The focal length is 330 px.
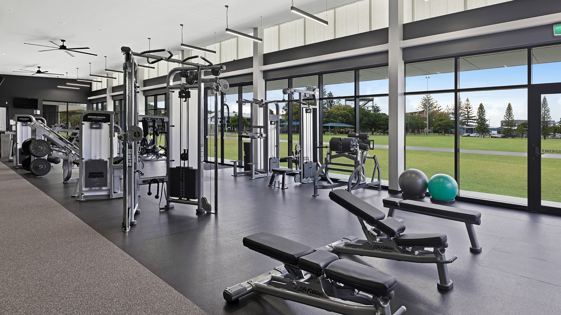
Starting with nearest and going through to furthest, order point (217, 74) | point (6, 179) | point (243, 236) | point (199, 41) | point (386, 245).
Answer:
point (386, 245), point (243, 236), point (217, 74), point (6, 179), point (199, 41)

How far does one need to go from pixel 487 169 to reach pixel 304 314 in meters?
15.3

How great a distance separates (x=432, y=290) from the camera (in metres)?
2.48

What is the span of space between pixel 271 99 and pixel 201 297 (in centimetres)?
752

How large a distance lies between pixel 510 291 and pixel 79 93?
66.5 feet

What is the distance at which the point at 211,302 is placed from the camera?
2295 mm

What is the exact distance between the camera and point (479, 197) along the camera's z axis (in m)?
5.56

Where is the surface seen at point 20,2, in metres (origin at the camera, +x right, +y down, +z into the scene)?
(-5.48, -3.28, 7.04)

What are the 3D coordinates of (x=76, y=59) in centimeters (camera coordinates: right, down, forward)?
(-764, -368, 1246)

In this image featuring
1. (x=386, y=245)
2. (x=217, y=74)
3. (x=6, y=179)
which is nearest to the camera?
(x=386, y=245)

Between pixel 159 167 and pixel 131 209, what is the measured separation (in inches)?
250

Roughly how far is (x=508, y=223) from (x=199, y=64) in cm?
457

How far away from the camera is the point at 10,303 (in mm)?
2250

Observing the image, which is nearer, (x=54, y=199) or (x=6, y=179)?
(x=54, y=199)

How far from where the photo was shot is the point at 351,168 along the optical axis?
26.6 feet

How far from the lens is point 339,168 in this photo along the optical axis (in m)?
7.70

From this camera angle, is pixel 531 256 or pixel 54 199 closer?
pixel 531 256

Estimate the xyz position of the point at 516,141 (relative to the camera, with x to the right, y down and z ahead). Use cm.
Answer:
(404, -28, 571)

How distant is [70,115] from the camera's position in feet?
58.6

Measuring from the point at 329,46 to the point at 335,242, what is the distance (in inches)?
211

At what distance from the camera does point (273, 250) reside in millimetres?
2311

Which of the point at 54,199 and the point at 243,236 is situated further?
the point at 54,199

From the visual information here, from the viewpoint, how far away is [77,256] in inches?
122
